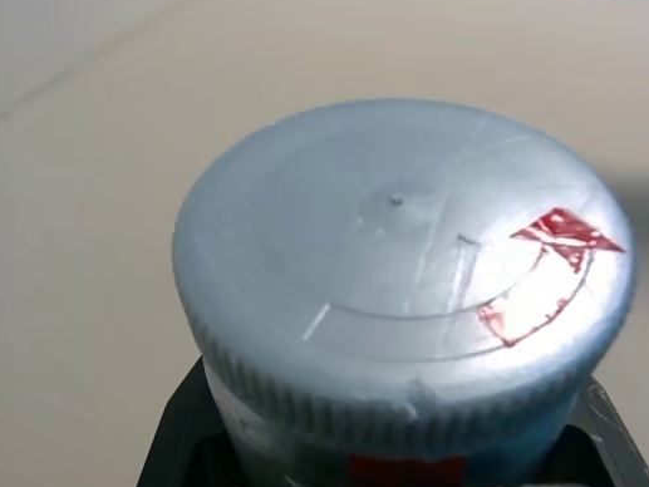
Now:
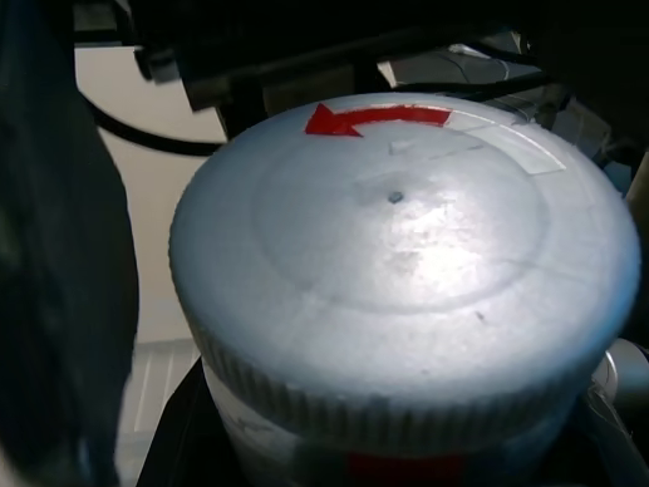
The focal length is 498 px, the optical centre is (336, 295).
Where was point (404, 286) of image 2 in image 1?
moved
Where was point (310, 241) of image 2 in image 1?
moved
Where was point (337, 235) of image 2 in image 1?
moved
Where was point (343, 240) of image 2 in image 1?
moved
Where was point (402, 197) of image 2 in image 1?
moved
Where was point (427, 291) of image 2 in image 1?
moved
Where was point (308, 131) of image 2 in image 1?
moved
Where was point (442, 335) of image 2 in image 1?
moved
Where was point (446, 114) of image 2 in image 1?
moved
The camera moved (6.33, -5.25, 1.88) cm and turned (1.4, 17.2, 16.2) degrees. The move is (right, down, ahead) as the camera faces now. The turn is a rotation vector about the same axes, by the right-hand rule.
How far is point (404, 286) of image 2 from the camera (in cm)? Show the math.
Match in image 1: it moved, so can't triangulate
Depth by eye ≈ 5.6 cm
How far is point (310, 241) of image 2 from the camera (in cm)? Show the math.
Match in image 1: it moved, so can't triangulate
Depth by eye ≈ 6.1 cm
